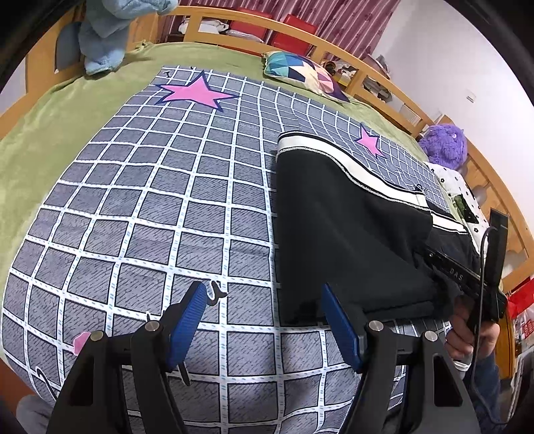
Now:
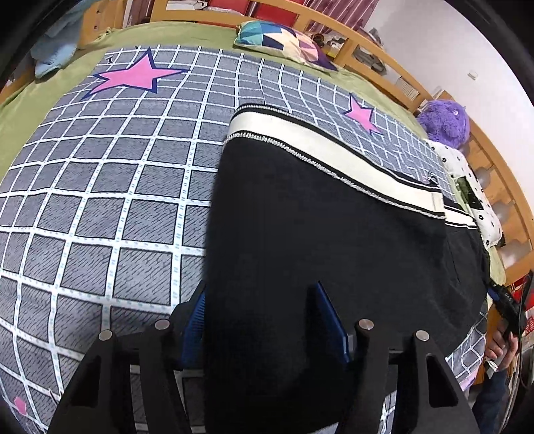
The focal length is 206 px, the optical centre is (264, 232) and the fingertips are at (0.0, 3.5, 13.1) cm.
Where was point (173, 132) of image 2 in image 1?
[246, 145]
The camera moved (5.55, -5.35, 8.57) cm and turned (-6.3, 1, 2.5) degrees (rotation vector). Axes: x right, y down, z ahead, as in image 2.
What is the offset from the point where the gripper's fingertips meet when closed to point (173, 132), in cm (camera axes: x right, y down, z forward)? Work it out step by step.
Match in image 1: (246, 145)
Lens distortion: too large to triangulate
Estimated depth ≈ 17.4 cm
Right of the camera ≈ -9.0 cm
Down from the camera ≈ -10.0 cm
From the fingertips = (right, down, depth) - fingertips = (-9.0, -10.0, 17.4) - (0.0, 3.5, 13.1) = (-9.0, -13.5, 4.3) cm
Would the fingertips close on that exact spot? no
